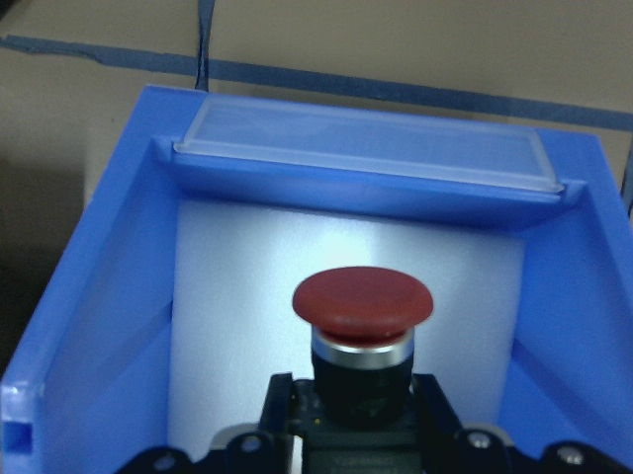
Q: Pixel (4,381) vs pixel (493,185): is the first one nearer the camera?
A: yes
Q: What's the distance from my viewpoint to pixel (135,213)? Reply in plain English.
A: Pixel (135,213) sits about 17.3 centimeters away.
Q: Estimate how far pixel (4,381) lies from pixel (497,41) in the physical scene. Reply in plain English.
A: Roughly 25.5 centimeters.
Q: For this image, is pixel (476,20) less than 17 centimeters away from the camera?
A: no
